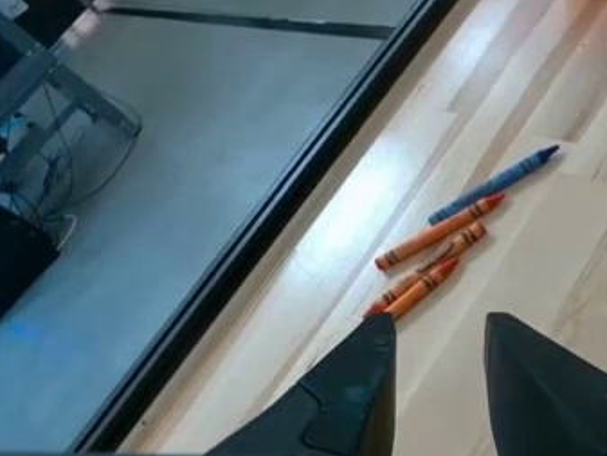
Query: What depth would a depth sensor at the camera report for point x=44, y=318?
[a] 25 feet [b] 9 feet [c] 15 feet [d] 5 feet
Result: b
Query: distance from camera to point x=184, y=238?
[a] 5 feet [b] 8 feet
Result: b
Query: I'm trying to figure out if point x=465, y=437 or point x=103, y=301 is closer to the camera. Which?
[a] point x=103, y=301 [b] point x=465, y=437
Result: b
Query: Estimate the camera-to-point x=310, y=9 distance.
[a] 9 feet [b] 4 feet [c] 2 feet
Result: a
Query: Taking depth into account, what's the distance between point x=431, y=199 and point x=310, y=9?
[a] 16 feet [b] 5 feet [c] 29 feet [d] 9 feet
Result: d
